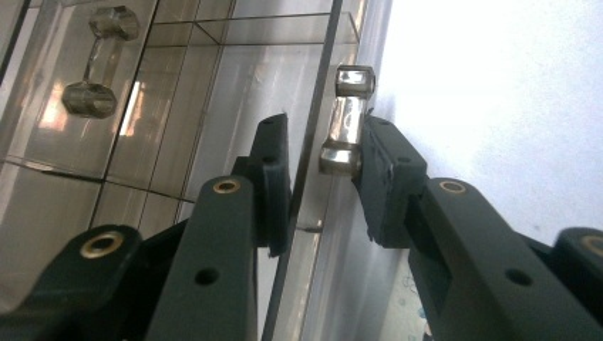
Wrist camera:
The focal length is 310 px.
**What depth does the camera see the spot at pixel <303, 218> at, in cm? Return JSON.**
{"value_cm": 10.7}

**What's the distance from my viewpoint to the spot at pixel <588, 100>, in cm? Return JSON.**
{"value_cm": 9.0}

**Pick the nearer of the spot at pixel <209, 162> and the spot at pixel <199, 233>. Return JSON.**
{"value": "spot at pixel <199, 233>"}

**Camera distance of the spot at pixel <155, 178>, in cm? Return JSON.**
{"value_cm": 12.3}

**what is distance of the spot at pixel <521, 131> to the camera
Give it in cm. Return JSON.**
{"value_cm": 9.5}

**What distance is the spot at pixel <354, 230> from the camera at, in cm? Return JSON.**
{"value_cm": 10.1}

